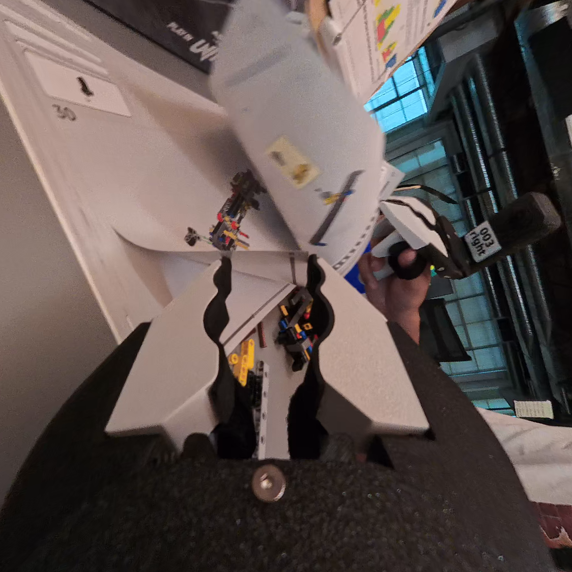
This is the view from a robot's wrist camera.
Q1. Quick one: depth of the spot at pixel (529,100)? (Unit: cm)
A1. 431.8 cm.

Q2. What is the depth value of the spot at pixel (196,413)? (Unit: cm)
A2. 6.5 cm.

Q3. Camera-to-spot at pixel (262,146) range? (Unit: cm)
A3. 17.3 cm.

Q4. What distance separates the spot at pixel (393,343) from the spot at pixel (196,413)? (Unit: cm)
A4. 6.1 cm.

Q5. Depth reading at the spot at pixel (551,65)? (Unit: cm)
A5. 74.8 cm.

